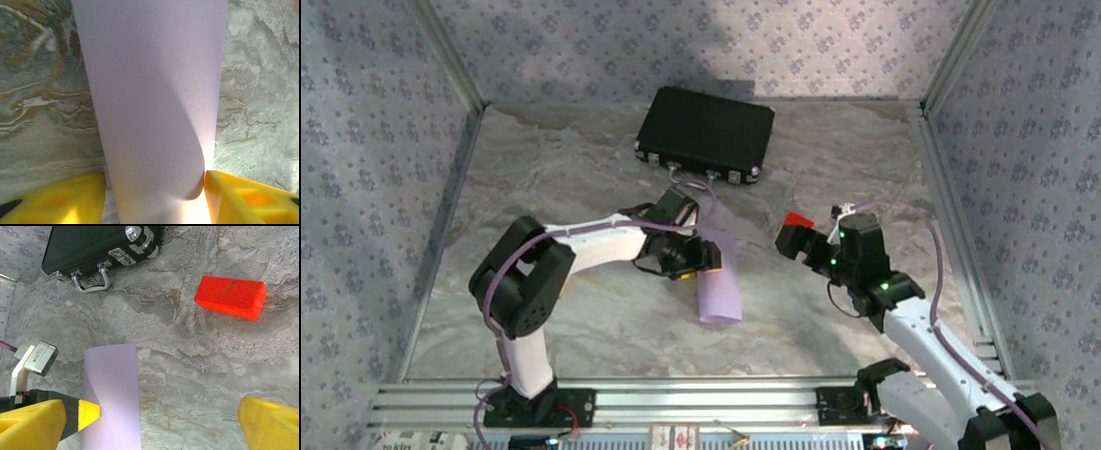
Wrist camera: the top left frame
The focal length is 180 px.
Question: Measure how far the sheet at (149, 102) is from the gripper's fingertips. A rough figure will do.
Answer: About 4 cm

